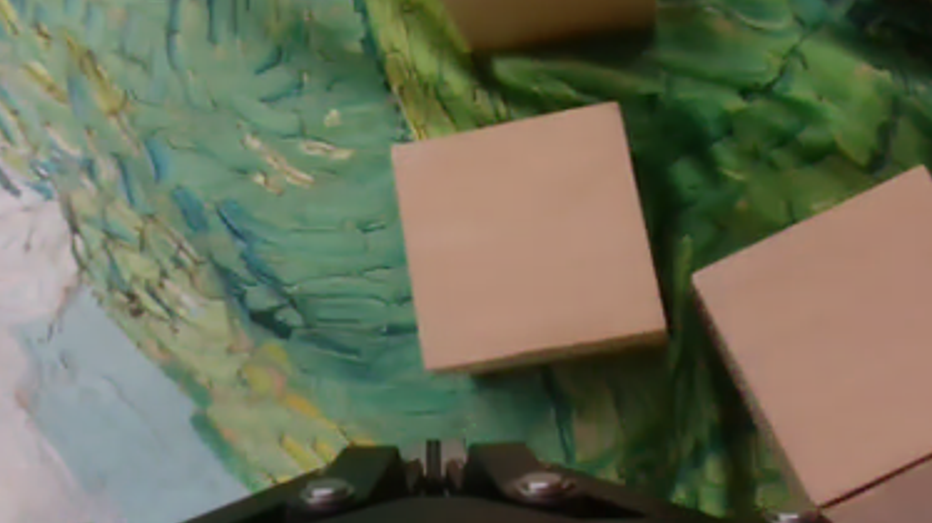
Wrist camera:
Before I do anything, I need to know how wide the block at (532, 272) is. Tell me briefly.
I'd say 5.9cm.
